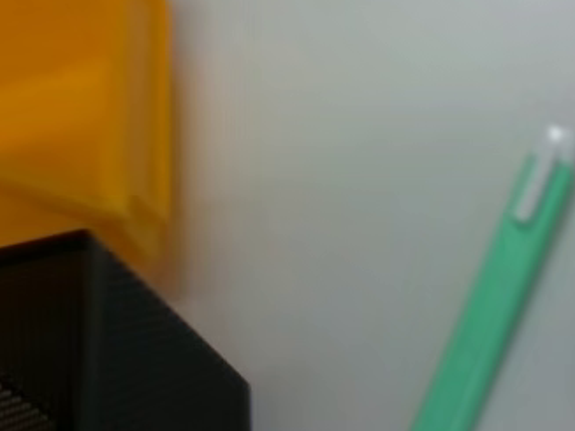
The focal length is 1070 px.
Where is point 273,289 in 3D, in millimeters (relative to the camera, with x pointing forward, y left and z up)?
(375, 5, -26)

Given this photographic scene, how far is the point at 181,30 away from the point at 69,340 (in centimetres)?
18.3

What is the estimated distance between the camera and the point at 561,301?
1.104ft

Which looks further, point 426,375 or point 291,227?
point 291,227

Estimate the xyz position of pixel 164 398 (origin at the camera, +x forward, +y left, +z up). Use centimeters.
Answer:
(29.0, 3.3, -4.9)

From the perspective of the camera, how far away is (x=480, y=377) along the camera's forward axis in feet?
1.066

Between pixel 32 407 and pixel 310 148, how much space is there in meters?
0.136

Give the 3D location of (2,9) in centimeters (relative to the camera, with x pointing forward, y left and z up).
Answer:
(42.7, 11.5, 8.3)

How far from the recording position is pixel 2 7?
1.399ft

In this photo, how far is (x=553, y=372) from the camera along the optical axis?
0.327 metres

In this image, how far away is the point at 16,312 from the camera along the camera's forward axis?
0.300 metres

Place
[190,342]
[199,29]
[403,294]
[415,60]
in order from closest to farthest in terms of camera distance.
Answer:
[190,342]
[403,294]
[415,60]
[199,29]

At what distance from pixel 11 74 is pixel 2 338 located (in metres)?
0.177

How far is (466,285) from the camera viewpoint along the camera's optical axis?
13.81 inches

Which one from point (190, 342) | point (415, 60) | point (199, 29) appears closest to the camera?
point (190, 342)

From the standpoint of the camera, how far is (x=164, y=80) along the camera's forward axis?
401 millimetres

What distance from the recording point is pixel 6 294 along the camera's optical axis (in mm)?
292

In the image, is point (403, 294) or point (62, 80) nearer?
point (403, 294)

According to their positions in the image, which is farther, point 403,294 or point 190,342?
point 403,294

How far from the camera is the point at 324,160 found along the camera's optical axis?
0.395 m

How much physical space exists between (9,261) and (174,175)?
14.1 centimetres

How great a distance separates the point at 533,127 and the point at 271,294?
10.7cm

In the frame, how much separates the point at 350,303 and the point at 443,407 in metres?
0.054
